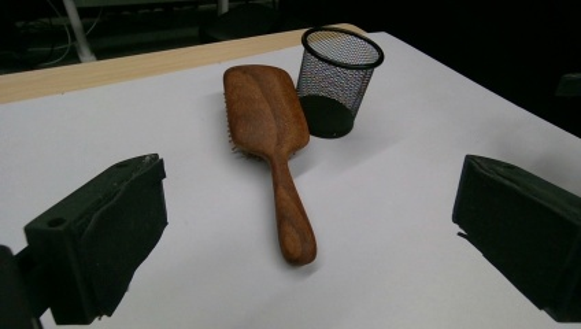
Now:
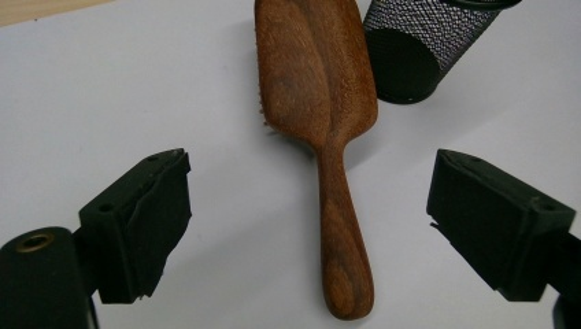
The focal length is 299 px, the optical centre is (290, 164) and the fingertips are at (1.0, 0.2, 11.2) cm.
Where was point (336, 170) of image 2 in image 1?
[283, 168]
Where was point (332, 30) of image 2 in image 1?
[275, 89]
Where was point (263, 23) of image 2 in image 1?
[229, 87]
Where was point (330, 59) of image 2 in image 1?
[275, 104]
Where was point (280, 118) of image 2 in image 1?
[243, 139]
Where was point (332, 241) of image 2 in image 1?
[283, 211]
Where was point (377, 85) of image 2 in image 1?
[308, 124]
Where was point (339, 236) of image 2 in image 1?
[287, 207]
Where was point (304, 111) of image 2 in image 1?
[259, 134]
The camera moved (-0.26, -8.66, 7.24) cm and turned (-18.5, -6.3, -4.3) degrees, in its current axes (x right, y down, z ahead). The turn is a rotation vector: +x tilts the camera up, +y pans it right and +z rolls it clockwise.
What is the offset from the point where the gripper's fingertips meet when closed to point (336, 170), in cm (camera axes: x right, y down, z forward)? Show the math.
Same point in image 1: (283, 168)
Lens distortion: small
Corrected for the turn = (283, 168) rotated by (18.5, 6.3, 4.3) degrees = (320, 69)
Parallax in y = 69 − 170 = -101 px
Pixels from centre = 69 − 164 = -95 px
Depth = (focal length × move down − pixels from centre × move ahead) ÷ parallax = (299 × (-8.66) − (-95) × 7.24) ÷ (-101) = (-2589.34 − (-687.8)) ÷ (-101) = -1901.54 ÷ (-101) = 18.8 cm
Right of the camera = (x − centre x) × depth ÷ focal length = (336 − 290) × 18.8 ÷ 299 = 2.9 cm
Down from the camera = (y − centre y) × depth ÷ focal length = (170 − 164) × 18.8 ÷ 299 = 0.4 cm
Offset = (right, down, depth) − fingertips = (2.9, 0.4, 18.8) − (1.0, 0.2, 11.2) = (1.9, 0.2, 7.6) cm
Would the fingertips close on that exact spot? no
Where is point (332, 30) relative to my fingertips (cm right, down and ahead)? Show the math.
Same point in image 1: (275, 89)
Lens distortion: small
Corrected for the turn = (275, 89) rotated by (18.5, 6.3, 4.3) degrees = (319, -27)
Parallax in y = -27 − 30 = -57 px
Pixels from centre = -27 − 164 = -191 px
Depth = (focal length × move down − pixels from centre × move ahead) ÷ parallax = (299 × (-8.66) − (-191) × 7.24) ÷ (-57) = (-2589.34 − (-1382.84)) ÷ (-57) = -1206.5 ÷ (-57) = 21.2 cm
Right of the camera = (x − centre x) × depth ÷ focal length = (332 − 290) × 21.2 ÷ 299 = 3.0 cm
Down from the camera = (y − centre y) × depth ÷ focal length = (30 − 164) × 21.2 ÷ 299 = -9.5 cm
Offset = (right, down, depth) − fingertips = (3.0, -9.5, 21.2) − (1.0, 0.2, 11.2) = (2.0, -9.7, 10.0) cm
Would the fingertips close on that exact spot? no
